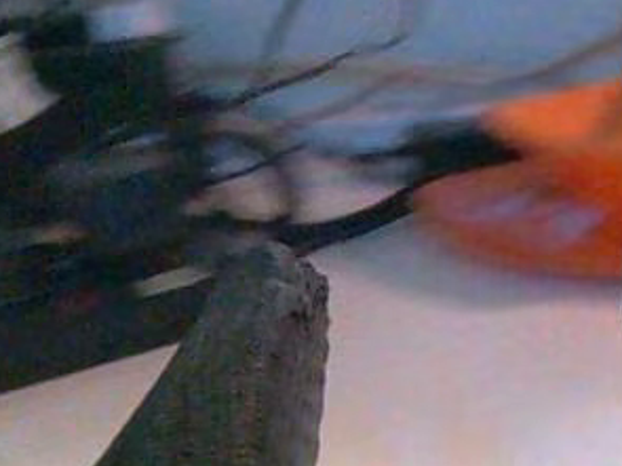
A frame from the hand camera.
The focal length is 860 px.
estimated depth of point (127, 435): 0.072 meters
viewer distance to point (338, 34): 0.590 meters
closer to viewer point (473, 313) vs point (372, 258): point (473, 313)
